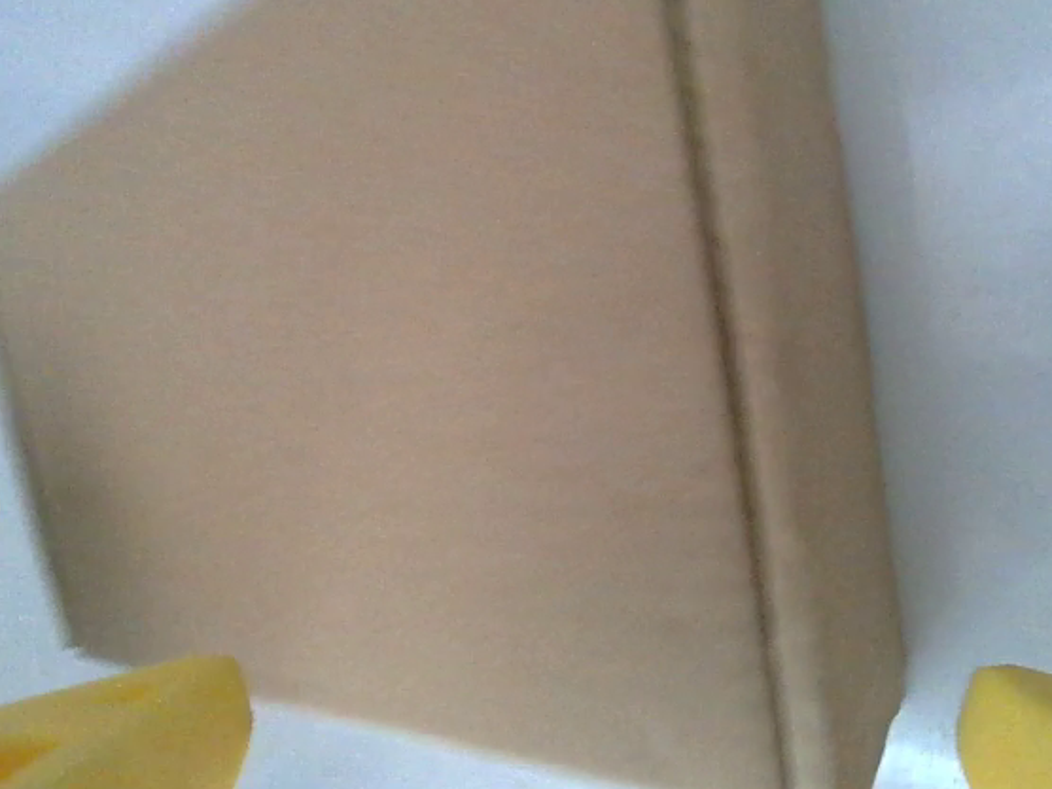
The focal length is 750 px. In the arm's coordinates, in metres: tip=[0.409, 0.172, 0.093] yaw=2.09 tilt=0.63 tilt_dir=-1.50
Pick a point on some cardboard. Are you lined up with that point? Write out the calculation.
Cardboard: pixel (432, 322)
Spot straight below the gripper: (702, 614)
Gap right in the picture ≈ -0.056 m
Gap up in the picture ≈ 0.043 m
Picture right, in the arm's axes = (cos(yaw), sin(yaw)) = (cos(2.09), sin(2.09)) = (-0.496, 0.868)
Picture up, in the arm's axes = (-sin(yaw), cos(yaw)) = (-0.868, -0.496)
Move = gap right · picture right + gap up · picture up = -0.056 · (-0.496, 0.868) + 0.043 · (-0.868, -0.496) = (-0.010, -0.070) m
New position = tip + move = (0.409, 0.172) + (-0.010, -0.070) = (0.399, 0.102) m
Length of the move = √((-0.010)² + (-0.070)²) = 0.071 m
Lined up (within 0.02 m)? 0.071 ≥ 0.02, so no
